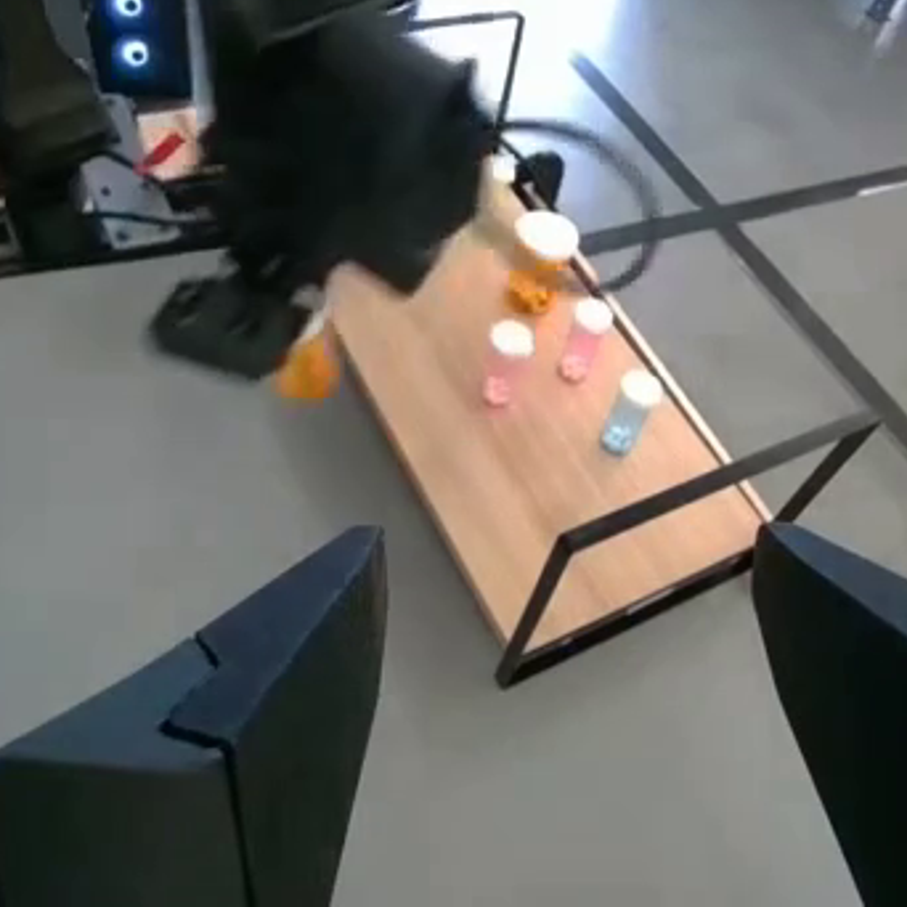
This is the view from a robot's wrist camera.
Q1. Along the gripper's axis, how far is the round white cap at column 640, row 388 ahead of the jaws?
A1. Approx. 420 mm.

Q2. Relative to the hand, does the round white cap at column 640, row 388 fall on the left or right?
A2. For the round white cap at column 640, row 388, it's right.

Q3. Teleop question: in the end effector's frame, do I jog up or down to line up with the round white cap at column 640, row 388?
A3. The gripper should go down.

